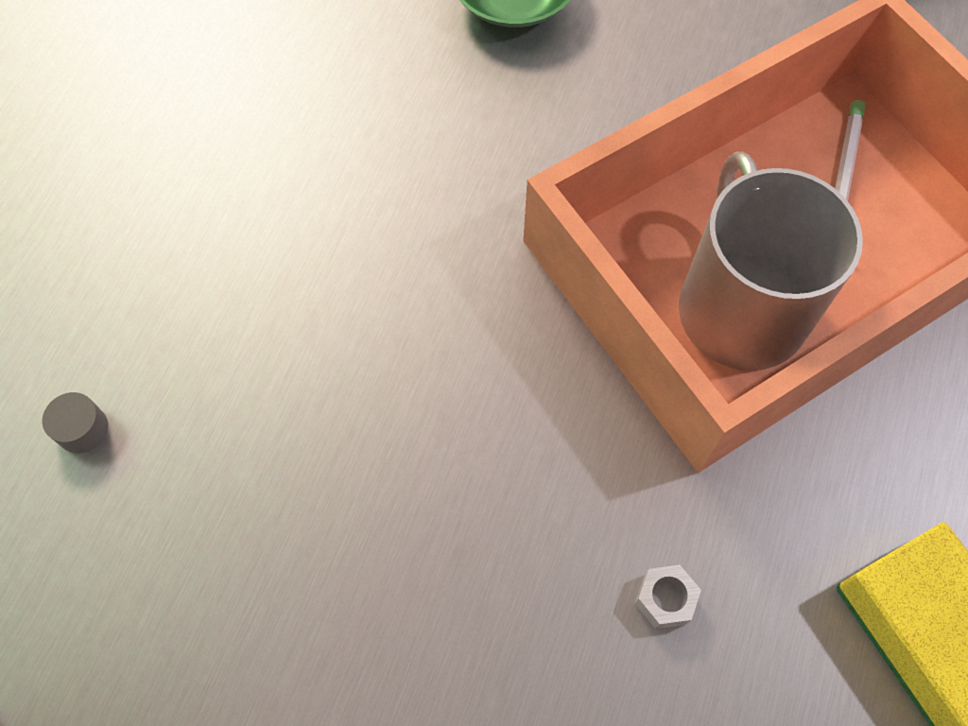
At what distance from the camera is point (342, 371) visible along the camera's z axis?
2.123 feet

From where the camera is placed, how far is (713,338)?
625 mm

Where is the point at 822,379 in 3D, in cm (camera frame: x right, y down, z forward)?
(20.5, 1.0, 59.5)

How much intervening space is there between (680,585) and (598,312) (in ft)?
0.575

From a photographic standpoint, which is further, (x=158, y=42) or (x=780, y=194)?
(x=158, y=42)

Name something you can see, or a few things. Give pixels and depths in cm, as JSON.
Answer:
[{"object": "mug", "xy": [773, 252], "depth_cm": 66.1}]

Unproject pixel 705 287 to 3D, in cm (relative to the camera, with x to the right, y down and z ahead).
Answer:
(13.4, -4.6, 59.6)

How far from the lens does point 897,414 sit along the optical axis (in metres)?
0.634

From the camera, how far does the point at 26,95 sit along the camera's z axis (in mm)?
739

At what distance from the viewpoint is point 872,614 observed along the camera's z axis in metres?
0.559

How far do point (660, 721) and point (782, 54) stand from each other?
0.434m

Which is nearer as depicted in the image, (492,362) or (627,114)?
(492,362)

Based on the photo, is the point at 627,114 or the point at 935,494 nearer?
the point at 935,494

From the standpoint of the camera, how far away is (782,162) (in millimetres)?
710

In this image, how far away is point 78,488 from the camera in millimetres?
615

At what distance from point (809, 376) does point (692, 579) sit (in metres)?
0.136

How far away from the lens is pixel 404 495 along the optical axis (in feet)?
2.010

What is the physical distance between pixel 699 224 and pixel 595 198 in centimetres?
8.0
